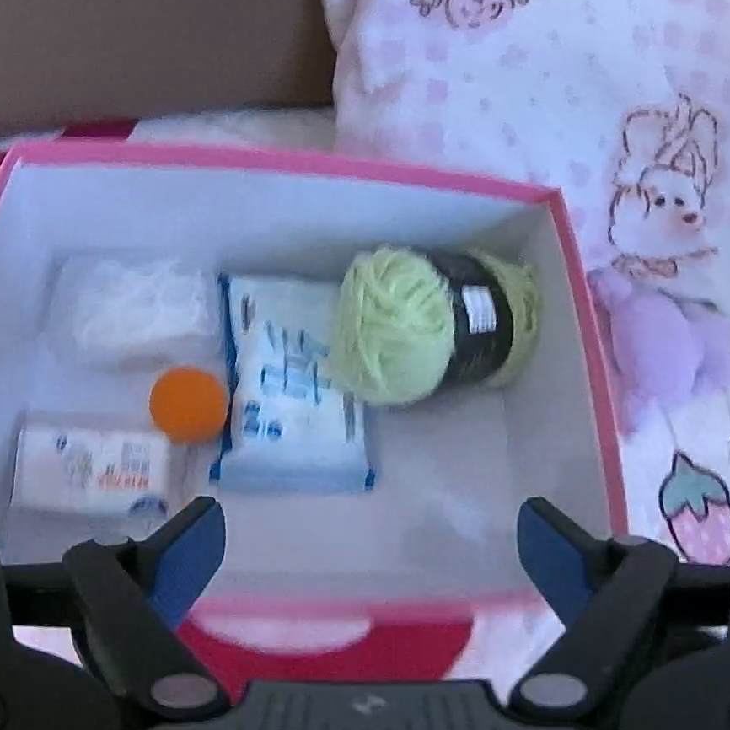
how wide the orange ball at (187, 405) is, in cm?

4.0 cm

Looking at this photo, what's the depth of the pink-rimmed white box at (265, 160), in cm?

29.0 cm

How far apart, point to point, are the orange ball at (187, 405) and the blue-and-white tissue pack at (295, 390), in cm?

5.8 cm

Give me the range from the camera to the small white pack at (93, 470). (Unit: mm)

288 mm

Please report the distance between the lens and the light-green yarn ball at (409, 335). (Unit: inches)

11.4 in

